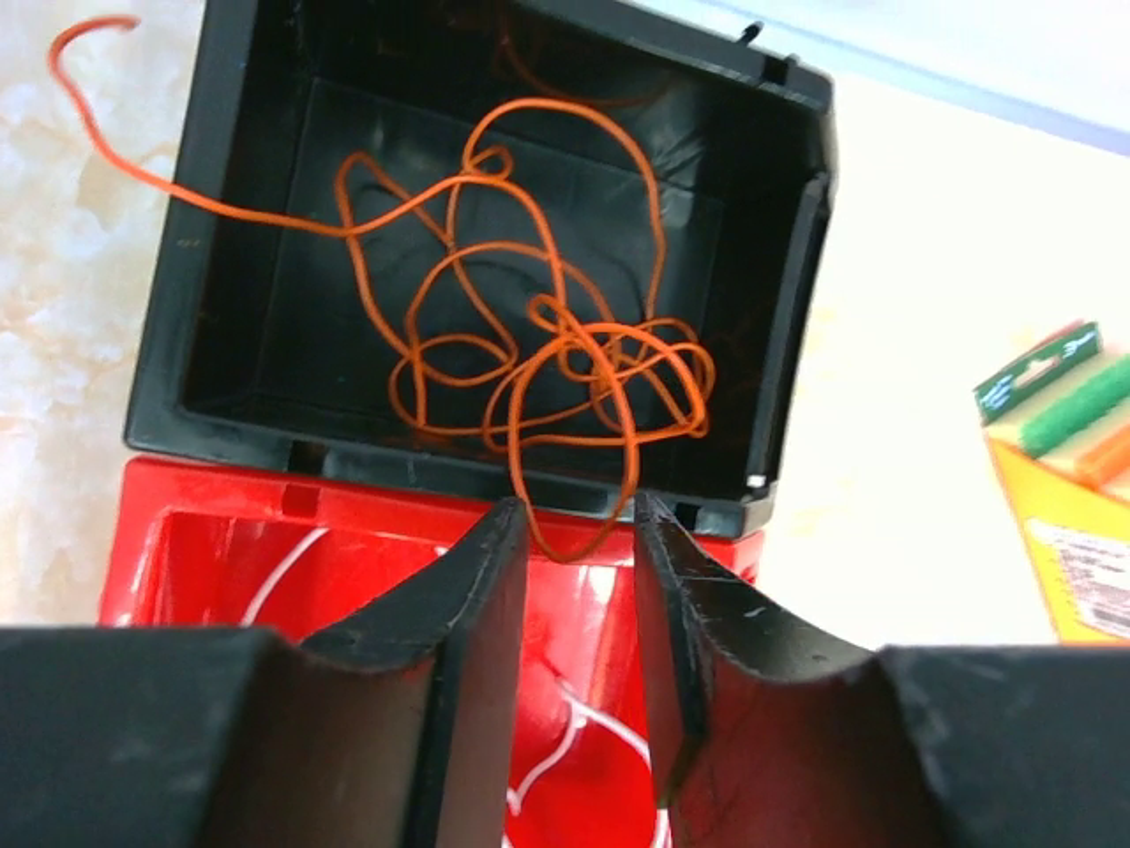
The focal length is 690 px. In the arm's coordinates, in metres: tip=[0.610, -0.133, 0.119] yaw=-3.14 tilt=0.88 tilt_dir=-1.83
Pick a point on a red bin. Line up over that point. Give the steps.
Red bin: at (212, 564)
Where the gripper would land: (557, 503)
Error right in the image ~ -0.087 m
Error up in the image ~ -0.022 m
Image right, in the arm's axes = (cos(yaw), sin(yaw)) = (cos(-3.14), sin(-3.14)) = (-1.000, -0.002)
Image up, in the arm's axes = (-sin(yaw), cos(yaw)) = (0.002, -1.000)
Move = error right * image right + error up * image up = -0.087 * (-1.000, -0.002) + (-0.022) * (0.002, -1.000) = (0.087, 0.022) m
New position = tip + move = (0.610, -0.133) + (0.087, 0.022) = (0.697, -0.111) m
Length of the move = sqrt(0.087**2 + 0.022**2) = 0.090 m
Lined up before moving (within 0.02 m)? 0.090 >= 0.02, so no
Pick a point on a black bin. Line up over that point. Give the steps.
Black bin: at (212, 283)
Where the gripper would land: (557, 503)
Error right in the image ~ -0.075 m
Error up in the image ~ 0.049 m
Image right, in the arm's axes = (cos(yaw), sin(yaw)) = (cos(-3.14), sin(-3.14)) = (-1.000, -0.002)
Image up, in the arm's axes = (-sin(yaw), cos(yaw)) = (0.002, -1.000)
Move = error right * image right + error up * image up = -0.075 * (-1.000, -0.002) + 0.049 * (0.002, -1.000) = (0.075, -0.049) m
New position = tip + move = (0.610, -0.133) + (0.075, -0.049) = (0.685, -0.182) m
Length of the move = sqrt(0.075**2 + (-0.049)**2) = 0.090 m
Lined up before moving (within 0.02 m)? 0.090 >= 0.02, so no
